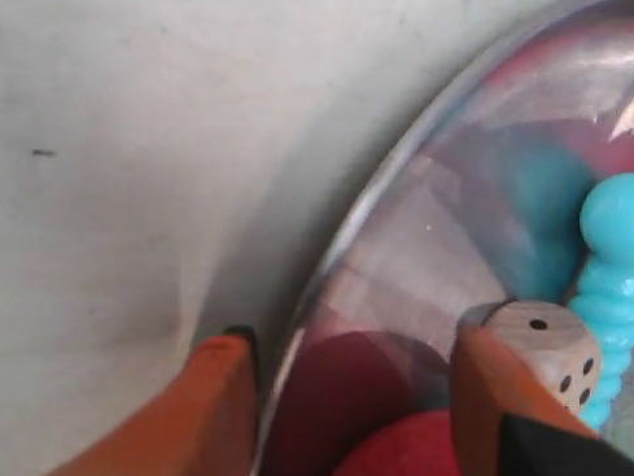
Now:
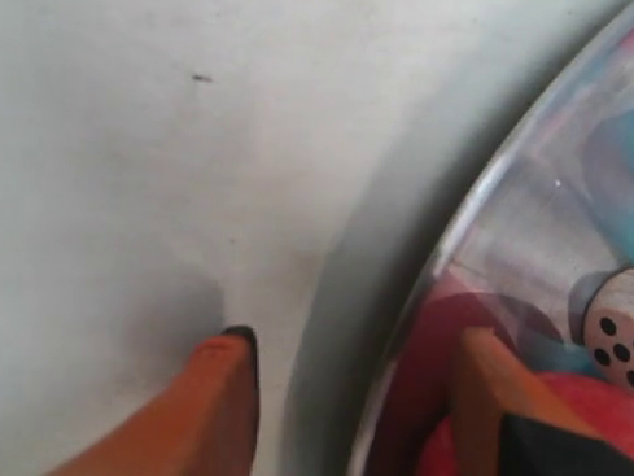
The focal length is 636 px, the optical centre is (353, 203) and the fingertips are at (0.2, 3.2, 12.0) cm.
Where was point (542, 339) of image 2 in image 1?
[433, 373]
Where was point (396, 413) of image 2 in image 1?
[288, 465]
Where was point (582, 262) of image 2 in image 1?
[467, 297]
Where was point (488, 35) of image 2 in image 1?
[342, 95]
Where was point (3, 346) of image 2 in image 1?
out of view
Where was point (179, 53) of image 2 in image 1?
[15, 132]
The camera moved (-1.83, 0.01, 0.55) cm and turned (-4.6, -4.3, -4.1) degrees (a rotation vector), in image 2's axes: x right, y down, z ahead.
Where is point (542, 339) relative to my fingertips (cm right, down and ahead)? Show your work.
In image 1: (433, 373)
Lens distortion: small
With the camera's turn undone = (433, 373) rotated by (4.6, 4.3, 4.1) degrees = (470, 328)
Disparity in x = 470 - 542 = -72 px
Pixels from centre = 470 - 353 = 117 px
Depth = (focal length × move right - pixels from centre × move ahead) / disparity = (636 × (-1.83) - 117 × 0.55) / (-72) = (-1163.88 - 64.35) / (-72) = -1228.23 / (-72) = 17.1 cm
Right of the camera = (x - centre x) × depth / focal length = (542 - 353) × 17.1 / 636 = 5.1 cm
Down from the camera = (y - centre y) × depth / focal length = (339 - 203) × 17.1 / 636 = 3.7 cm
Offset = (right, down, depth) - fingertips = (5.1, 3.7, 17.1) - (0.2, 3.2, 12.0) = (4.9, 0.5, 5.1) cm
Between the fingers? no
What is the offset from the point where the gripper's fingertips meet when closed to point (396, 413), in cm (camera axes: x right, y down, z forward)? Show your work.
In image 1: (288, 465)
Lens distortion: small
With the camera's turn undone = (288, 465) rotated by (4.6, 4.3, 4.1) degrees = (321, 402)
Disparity in x = 321 - 396 = -75 px
Pixels from centre = 321 - 353 = -32 px
Depth = (focal length × move right - pixels from centre × move ahead) / disparity = (636 × (-1.83) - (-32) × 0.55) / (-75) = (-1163.88 - (-17.6)) / (-75) = -1146.28 / (-75) = 15.3 cm
Right of the camera = (x - centre x) × depth / focal length = (396 - 353) × 15.3 / 636 = 1.0 cm
Down from the camera = (y - centre y) × depth / focal length = (413 - 203) × 15.3 / 636 = 5.1 cm
Offset = (right, down, depth) - fingertips = (1.0, 5.1, 15.3) - (0.2, 3.2, 12.0) = (0.8, 1.9, 3.3) cm
Between the fingers? no
